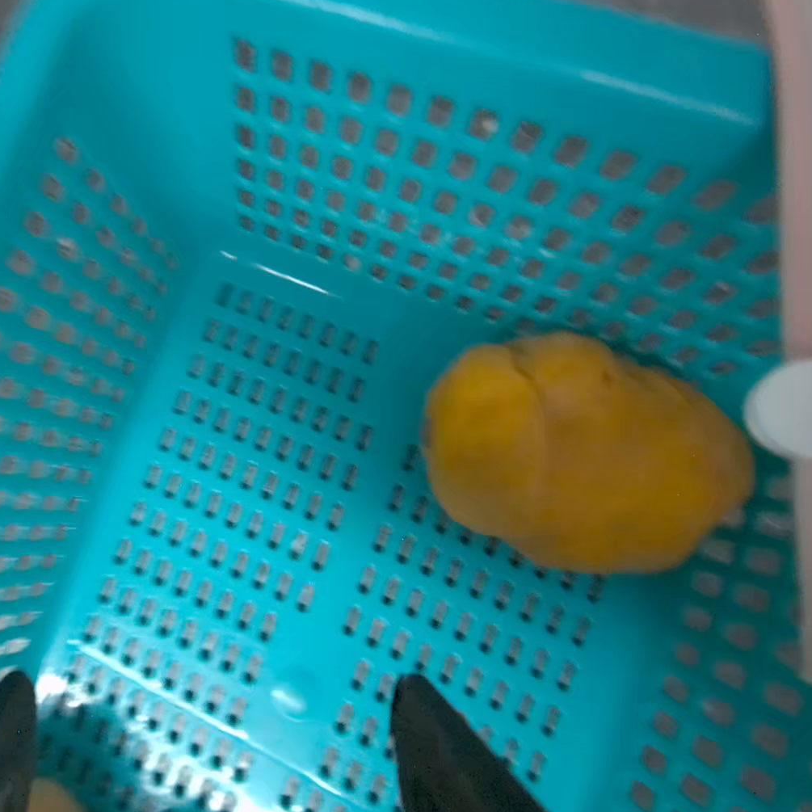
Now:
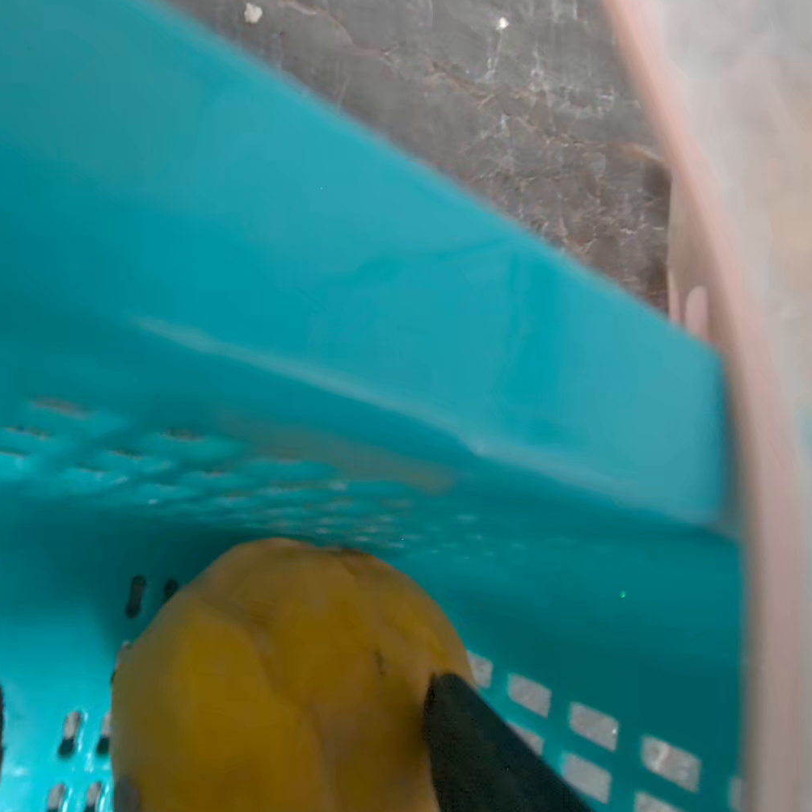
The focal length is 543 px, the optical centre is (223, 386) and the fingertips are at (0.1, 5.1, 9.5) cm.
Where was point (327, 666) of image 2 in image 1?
[559, 371]
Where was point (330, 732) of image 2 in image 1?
[550, 402]
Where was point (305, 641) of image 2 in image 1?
[545, 357]
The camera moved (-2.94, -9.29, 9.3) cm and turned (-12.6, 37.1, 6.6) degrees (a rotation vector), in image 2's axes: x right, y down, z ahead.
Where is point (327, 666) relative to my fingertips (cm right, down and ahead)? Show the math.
In image 1: (559, 371)
Lens distortion: small
With the camera's turn undone = (559, 371) rotated by (12.6, -37.1, -6.6) degrees = (165, 241)
Disparity in y = 241 - 666 = -425 px
Pixels from centre = 241 - 386 = -145 px
Depth = (focal length * move down - pixels from centre * move ahead) / disparity = (543 * (-9.29) - (-145) * 9.3) / (-425) = (-5044.47 - (-1348.5)) / (-425) = -3695.97 / (-425) = 8.7 cm
Right of the camera ≈ 1.7 cm
Down from the camera ≈ 4.2 cm
Offset = (right, down, depth) - fingertips = (1.7, 4.2, 8.7) - (0.1, 5.1, 9.5) = (1.6, -0.9, -0.8) cm
Is that point where the fingertips would close? maybe
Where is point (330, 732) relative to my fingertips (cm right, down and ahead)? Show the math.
In image 1: (550, 402)
Lens distortion: small
With the camera's turn undone = (550, 402) rotated by (12.6, -37.1, -6.6) degrees = (160, 269)
Disparity in y = 269 - 732 = -463 px
Pixels from centre = 269 - 386 = -117 px
Depth = (focal length * move down - pixels from centre * move ahead) / disparity = (543 * (-9.29) - (-117) * 9.3) / (-463) = (-5044.47 - (-1088.1)) / (-463) = -3956.37 / (-463) = 8.5 cm
Right of the camera ≈ 1.7 cm
Down from the camera ≈ 5.1 cm
Offset = (right, down, depth) - fingertips = (1.7, 5.1, 8.5) - (0.1, 5.1, 9.5) = (1.6, 0.0, -1.0) cm
Is that point where the fingertips would close? yes
